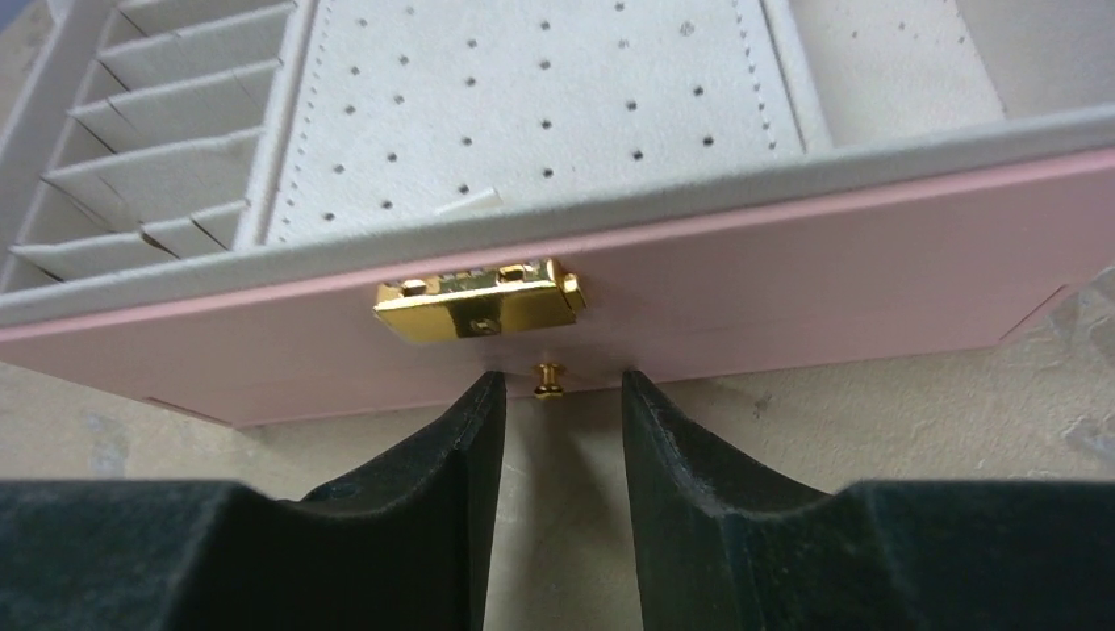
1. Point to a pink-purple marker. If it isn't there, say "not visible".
not visible
